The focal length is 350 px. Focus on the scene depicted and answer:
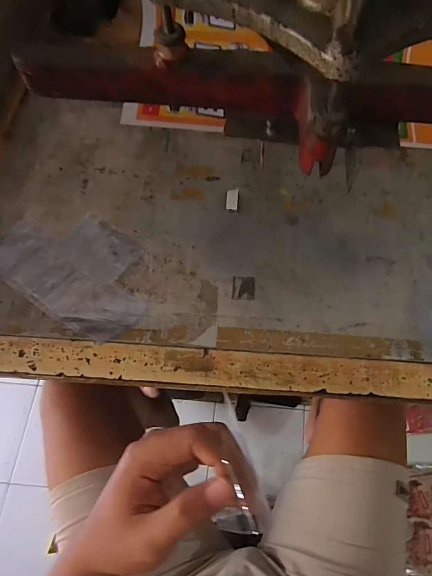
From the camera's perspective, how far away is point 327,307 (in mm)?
344

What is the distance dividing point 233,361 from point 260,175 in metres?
0.222

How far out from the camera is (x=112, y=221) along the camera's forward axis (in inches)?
15.80

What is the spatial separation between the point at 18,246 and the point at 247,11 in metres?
0.301

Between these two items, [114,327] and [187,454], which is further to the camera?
[114,327]

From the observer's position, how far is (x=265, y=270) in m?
0.367

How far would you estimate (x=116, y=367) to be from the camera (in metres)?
0.333

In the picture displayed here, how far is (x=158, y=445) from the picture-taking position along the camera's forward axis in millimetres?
227

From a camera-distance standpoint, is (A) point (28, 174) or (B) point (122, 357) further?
(A) point (28, 174)

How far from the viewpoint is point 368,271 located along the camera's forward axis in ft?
1.182

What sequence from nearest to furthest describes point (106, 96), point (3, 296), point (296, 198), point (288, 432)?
point (106, 96) → point (3, 296) → point (296, 198) → point (288, 432)

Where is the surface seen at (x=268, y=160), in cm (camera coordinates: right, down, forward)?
(6.4, -14.7, 42.6)

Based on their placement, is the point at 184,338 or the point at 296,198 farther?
the point at 296,198

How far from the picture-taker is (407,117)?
0.304m

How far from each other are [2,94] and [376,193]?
0.452 meters

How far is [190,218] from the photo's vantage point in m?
0.398

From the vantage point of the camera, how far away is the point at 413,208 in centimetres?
39.5

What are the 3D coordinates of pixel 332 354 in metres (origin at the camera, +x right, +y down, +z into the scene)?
(0.112, 0.064, 0.326)

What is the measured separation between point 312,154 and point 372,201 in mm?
164

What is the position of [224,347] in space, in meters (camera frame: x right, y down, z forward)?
(0.008, 0.058, 0.334)

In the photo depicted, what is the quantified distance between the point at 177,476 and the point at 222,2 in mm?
327

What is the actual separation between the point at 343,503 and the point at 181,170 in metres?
0.457

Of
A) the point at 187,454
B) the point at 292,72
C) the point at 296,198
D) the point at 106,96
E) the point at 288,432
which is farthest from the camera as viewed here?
the point at 288,432
